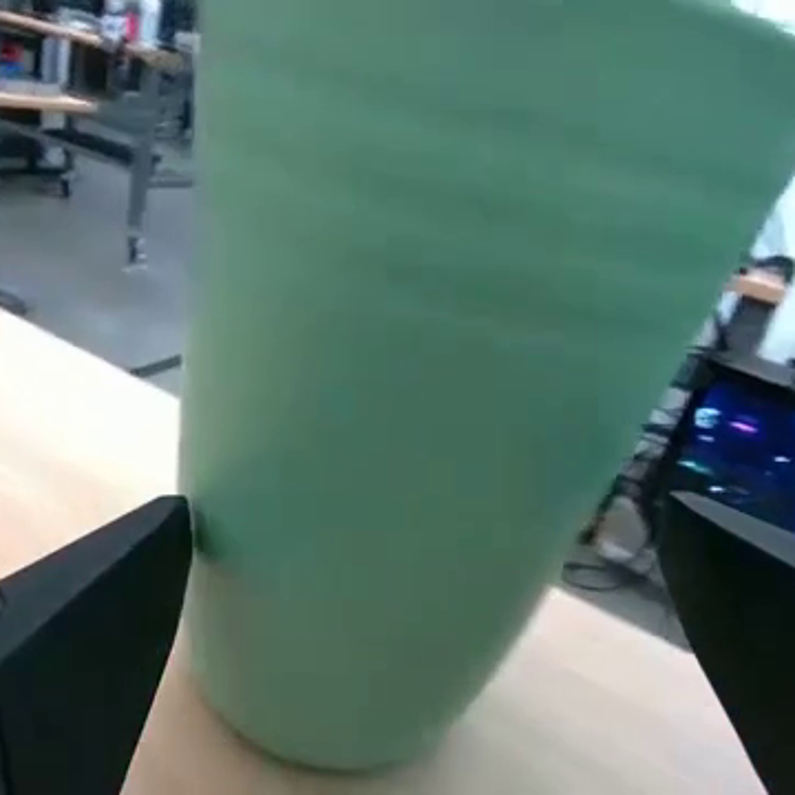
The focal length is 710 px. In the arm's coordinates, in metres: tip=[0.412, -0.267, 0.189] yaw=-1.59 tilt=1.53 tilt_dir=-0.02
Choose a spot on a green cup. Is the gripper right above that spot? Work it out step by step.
Green cup: at (442, 378)
Going straight down, the gripper lands at: (358, 741)
Gap right in the picture ~ -0.007 m (measured in the arm's xy plane; from this camera angle, the point appears right of the landing spot)
Gap up in the picture ~ -0.019 m (measured in the arm's xy plane; from this camera angle, the point appears above the landing spot)
Picture right, in the arm's axes = (cos(yaw), sin(yaw)) = (cos(-1.59), sin(-1.59)) = (-0.019, -1.000)
Picture up, in the arm's axes = (-sin(yaw), cos(yaw)) = (1.000, -0.019)
Move = gap right * picture right + gap up * picture up = -0.007 * (-0.019, -1.000) + (-0.019) * (1.000, -0.019) = (-0.019, 0.007) m
Target = tip + move = (0.412, -0.267) + (-0.019, 0.007) = (0.393, -0.260) m
Distance to move = sqrt((-0.019)**2 + 0.007**2) = 0.02025 m
Lined up (within 0.02 m)? 0.02025 >= 0.02, so no
